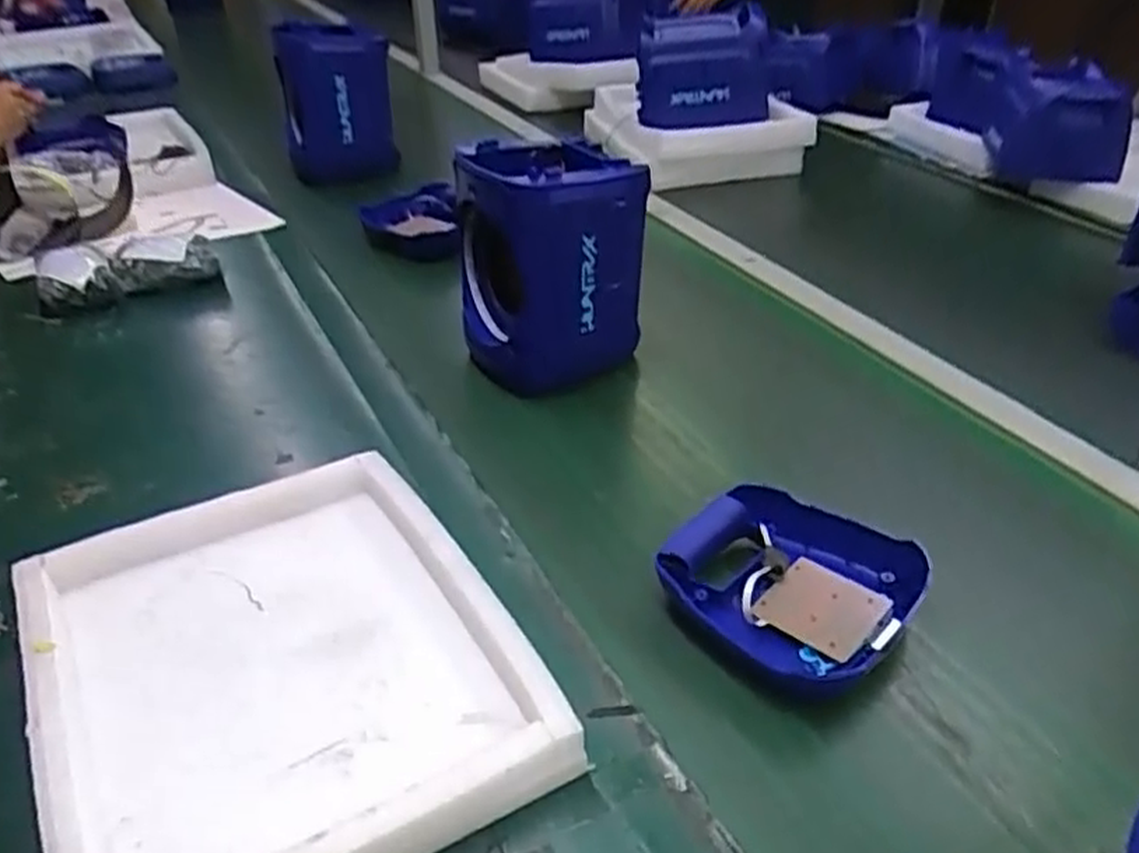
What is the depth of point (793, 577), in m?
0.617
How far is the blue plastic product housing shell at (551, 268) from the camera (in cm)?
88.0
